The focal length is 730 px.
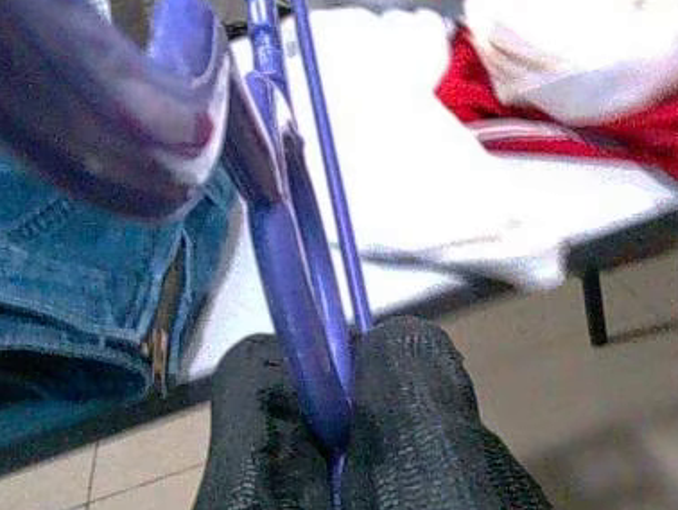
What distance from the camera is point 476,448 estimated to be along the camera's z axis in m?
0.06

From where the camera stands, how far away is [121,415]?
0.30 metres

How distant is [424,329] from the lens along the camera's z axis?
8.4cm

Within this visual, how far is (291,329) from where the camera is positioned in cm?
7.6

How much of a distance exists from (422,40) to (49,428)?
373mm

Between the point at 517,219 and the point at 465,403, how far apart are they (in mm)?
289

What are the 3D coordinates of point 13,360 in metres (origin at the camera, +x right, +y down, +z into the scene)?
(-0.149, 0.048, 0.320)

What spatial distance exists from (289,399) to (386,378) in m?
0.01

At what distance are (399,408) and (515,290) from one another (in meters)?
0.27

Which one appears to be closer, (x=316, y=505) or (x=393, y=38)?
(x=316, y=505)

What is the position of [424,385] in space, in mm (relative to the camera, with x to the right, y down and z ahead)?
(8, 13, 72)

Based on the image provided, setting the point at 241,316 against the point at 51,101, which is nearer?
the point at 51,101

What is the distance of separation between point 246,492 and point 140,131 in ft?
0.10

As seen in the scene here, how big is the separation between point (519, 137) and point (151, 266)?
0.680ft

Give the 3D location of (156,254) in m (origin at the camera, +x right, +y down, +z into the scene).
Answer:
(-0.084, 0.000, 0.329)

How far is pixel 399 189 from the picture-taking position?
39.1 cm

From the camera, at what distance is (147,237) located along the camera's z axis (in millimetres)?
334

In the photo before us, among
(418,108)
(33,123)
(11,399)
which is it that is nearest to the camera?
(33,123)

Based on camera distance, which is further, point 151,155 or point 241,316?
point 241,316

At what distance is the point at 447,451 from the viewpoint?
0.06 meters

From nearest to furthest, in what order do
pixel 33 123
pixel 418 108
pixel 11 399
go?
pixel 33 123 → pixel 11 399 → pixel 418 108

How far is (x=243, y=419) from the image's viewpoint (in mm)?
75

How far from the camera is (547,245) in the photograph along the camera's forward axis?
0.33 meters
